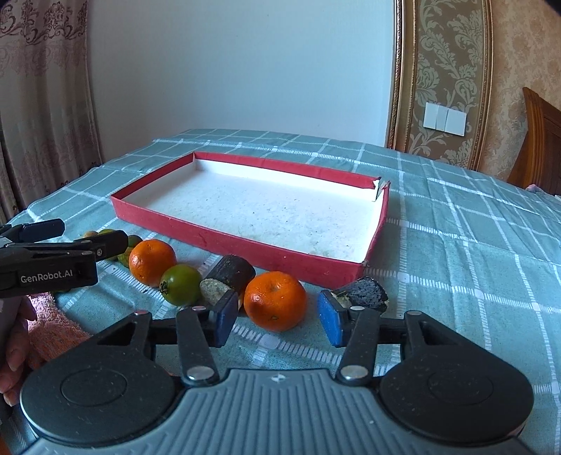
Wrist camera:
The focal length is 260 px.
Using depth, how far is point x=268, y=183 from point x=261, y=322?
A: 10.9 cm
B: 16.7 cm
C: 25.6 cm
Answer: C
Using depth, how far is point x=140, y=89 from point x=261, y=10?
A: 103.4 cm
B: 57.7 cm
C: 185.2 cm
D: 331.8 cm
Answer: B
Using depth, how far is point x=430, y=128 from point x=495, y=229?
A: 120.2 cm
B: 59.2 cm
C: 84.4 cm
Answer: B
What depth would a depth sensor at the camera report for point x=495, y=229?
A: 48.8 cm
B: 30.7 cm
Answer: B
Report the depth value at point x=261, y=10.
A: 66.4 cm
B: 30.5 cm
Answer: A
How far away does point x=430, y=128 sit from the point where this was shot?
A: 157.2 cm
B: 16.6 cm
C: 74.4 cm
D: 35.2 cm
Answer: C
